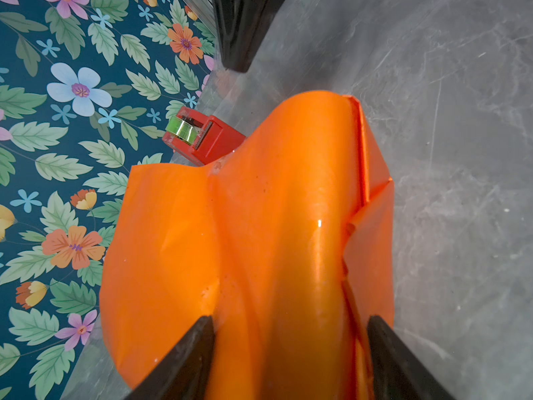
Operator: In which lateral direction, left or right, does the red tape dispenser at (x=203, y=140) sit relative to the gripper? Answer in JSON.
Robot: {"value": "left"}
